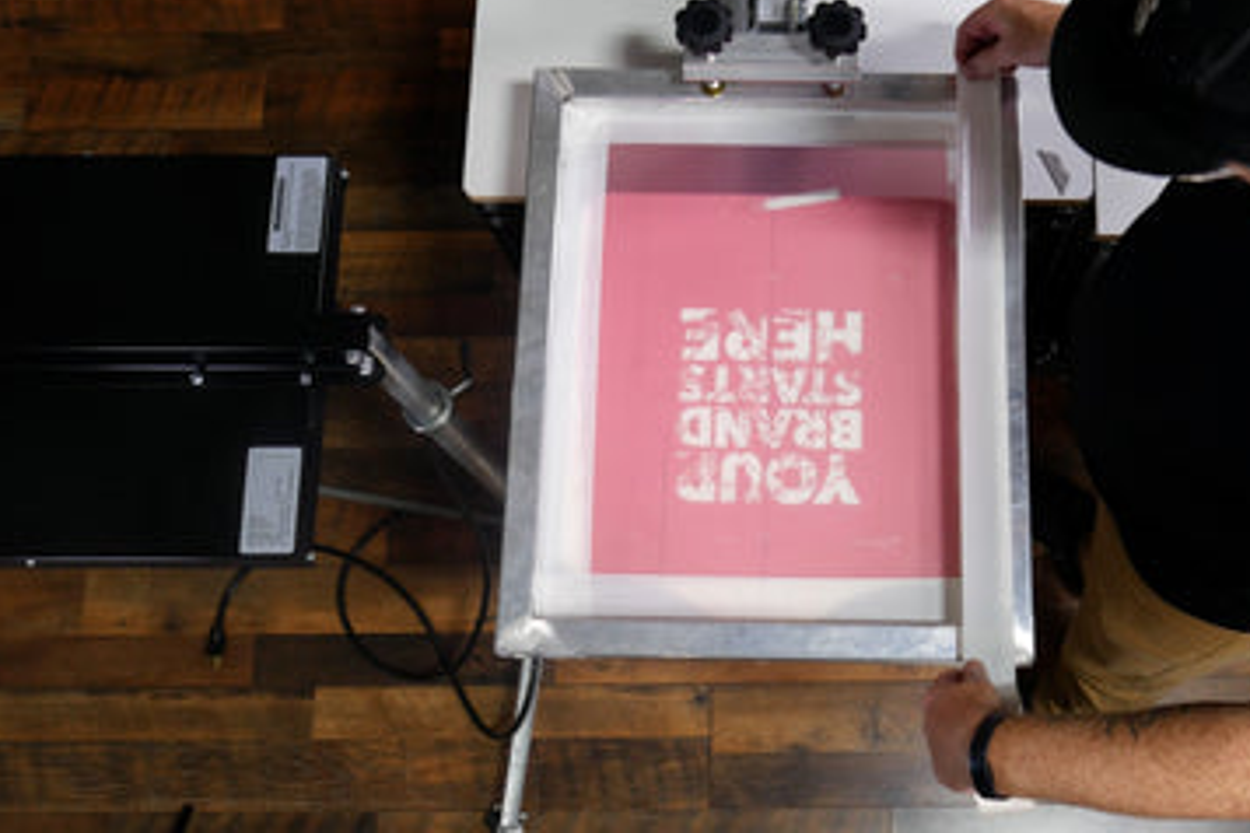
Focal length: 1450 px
What's the distance to the metal stand leg at (435, 414) from the camera position? Measure in feet. Round it. Answer in a sentence.
Answer: The camera is 6 ft from the metal stand leg at (435, 414).
How far away does the pink emulsion screen at (775, 365) sit from the point where this was shot? Measure in feet. Round it. Answer in a sentence.
Answer: It's 5 ft away.
Taking depth into account, what's the distance between the metal stand leg at (435, 414) and the khaki shorts at (1129, 638)? Measure in feet. Round it. Answer in a sentence.
Answer: I'd say 3 ft.
Tell me how far it is between the point at (446, 498) and the point at (866, 222). Measure in feet. Round it. Tell me briefly.
Answer: approx 4 ft
